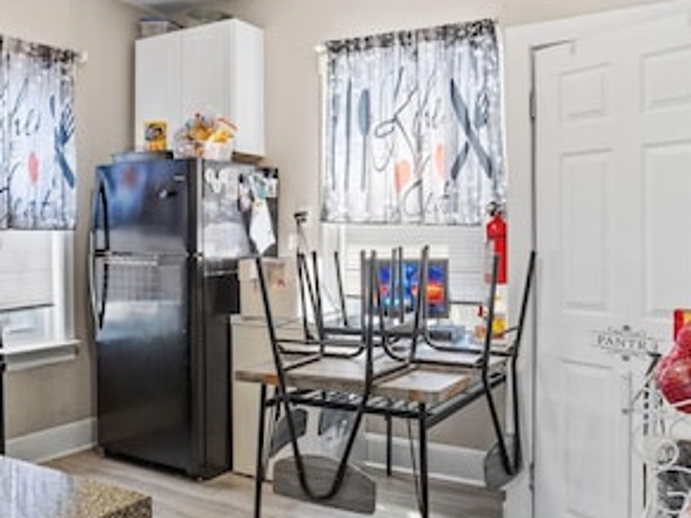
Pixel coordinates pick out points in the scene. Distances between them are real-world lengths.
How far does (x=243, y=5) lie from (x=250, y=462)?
2.58 m

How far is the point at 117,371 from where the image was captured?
4058mm

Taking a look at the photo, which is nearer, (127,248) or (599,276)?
(599,276)

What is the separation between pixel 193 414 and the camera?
3.82 meters

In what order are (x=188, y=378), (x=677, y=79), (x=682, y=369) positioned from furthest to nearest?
(x=188, y=378)
(x=677, y=79)
(x=682, y=369)

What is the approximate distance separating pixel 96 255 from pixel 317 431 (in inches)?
58.4

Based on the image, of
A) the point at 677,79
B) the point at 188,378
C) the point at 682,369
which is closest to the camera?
the point at 682,369

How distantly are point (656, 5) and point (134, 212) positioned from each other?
2.45 m

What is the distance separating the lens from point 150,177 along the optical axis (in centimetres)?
392

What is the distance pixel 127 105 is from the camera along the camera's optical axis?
4614 millimetres

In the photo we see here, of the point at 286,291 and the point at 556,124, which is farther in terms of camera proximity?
the point at 286,291

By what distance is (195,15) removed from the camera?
4.59 meters

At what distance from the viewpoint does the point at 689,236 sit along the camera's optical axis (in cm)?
278

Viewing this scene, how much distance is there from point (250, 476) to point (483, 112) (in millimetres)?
2068

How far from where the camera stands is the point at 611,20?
10.1 ft

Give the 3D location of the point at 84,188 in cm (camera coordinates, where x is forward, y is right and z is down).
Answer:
(432, -147, -39)

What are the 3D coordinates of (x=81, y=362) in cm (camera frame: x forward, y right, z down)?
(428, -147, 58)

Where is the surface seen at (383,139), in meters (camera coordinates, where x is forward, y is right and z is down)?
(4.14, 0.18, -0.61)

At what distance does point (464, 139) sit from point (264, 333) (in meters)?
1.33

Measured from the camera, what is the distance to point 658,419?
1.18 metres

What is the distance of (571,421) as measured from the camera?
10.1 feet

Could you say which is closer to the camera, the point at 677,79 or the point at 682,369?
the point at 682,369

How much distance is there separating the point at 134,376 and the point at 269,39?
2032 mm
